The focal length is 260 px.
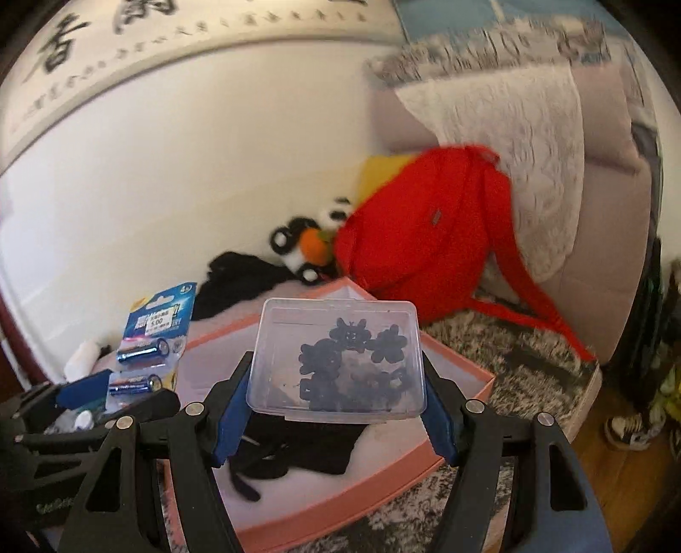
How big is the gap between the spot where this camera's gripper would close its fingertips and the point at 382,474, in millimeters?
133

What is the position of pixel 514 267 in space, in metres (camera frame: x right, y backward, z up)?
(0.389, -0.477, 0.045)

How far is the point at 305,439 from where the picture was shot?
30.4 centimetres

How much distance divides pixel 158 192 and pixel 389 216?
2.154 ft

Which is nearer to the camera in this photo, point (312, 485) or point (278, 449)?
point (312, 485)

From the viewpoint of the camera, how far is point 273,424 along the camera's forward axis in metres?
0.320

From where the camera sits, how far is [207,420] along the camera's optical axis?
6.8 cm

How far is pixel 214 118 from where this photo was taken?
2.004ft

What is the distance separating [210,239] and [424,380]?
2.618ft

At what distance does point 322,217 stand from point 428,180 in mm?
340

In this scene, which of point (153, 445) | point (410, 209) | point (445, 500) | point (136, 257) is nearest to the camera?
point (153, 445)

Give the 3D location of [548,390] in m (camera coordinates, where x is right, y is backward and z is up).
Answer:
(0.345, -0.296, -0.166)

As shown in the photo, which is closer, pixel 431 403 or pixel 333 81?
pixel 431 403

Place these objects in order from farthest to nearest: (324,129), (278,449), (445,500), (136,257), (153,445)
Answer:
(324,129), (136,257), (278,449), (445,500), (153,445)

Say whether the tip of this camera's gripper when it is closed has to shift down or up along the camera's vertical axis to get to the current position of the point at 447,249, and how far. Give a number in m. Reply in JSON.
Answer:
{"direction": "up", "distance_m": 0.115}

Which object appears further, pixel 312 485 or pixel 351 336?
pixel 312 485

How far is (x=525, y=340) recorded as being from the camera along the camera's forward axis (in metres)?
0.403

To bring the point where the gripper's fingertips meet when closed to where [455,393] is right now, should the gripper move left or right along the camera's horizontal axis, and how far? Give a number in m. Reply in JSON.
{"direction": "right", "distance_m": 0.041}

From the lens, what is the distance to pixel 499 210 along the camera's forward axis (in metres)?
0.456

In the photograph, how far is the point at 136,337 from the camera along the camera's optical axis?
182 mm

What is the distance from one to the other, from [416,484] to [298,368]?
281 mm

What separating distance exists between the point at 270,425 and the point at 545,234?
0.639 metres

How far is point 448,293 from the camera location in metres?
0.514

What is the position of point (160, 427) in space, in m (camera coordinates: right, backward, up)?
(-0.058, -0.064, -0.046)

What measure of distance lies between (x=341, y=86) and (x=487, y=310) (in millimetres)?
851

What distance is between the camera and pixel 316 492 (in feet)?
0.809

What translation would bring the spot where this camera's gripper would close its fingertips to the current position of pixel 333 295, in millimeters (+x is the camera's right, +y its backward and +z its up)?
(-4, -327, 23)
